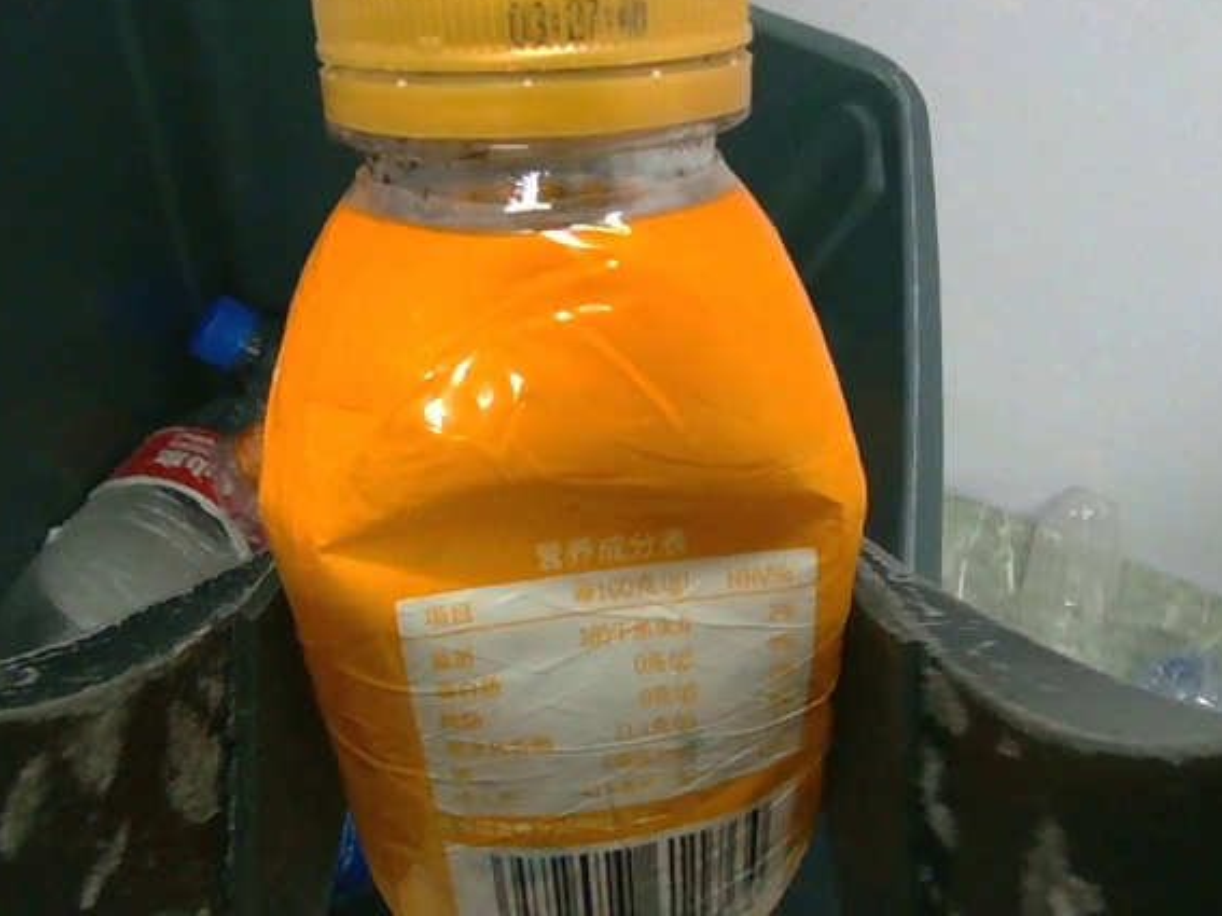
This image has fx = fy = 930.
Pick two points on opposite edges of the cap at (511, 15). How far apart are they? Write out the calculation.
Real size ~ 4.3 cm
Edge pixels: (315, 20), (748, 9)
Apparent size = sqrt((748 - 315)**2 + (20 - 9)**2) = 433 px
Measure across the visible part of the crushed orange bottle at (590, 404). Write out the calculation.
Real size ~ 6.0 cm
Edge pixels: (270, 404), (841, 404)
Apparent size = 841 - 270 = 571 px
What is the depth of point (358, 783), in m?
0.106
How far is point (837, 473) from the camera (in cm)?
9.8
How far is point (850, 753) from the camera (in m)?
0.106
